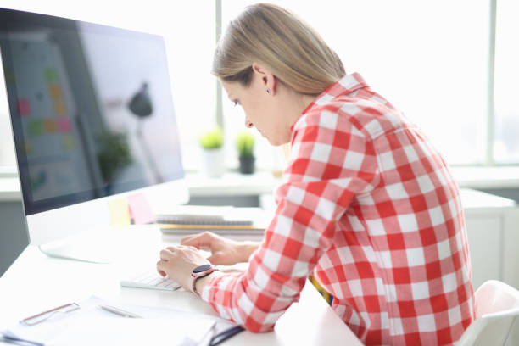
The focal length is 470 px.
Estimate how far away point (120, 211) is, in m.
1.20
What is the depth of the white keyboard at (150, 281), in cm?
91.6
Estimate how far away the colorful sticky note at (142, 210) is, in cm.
131.8
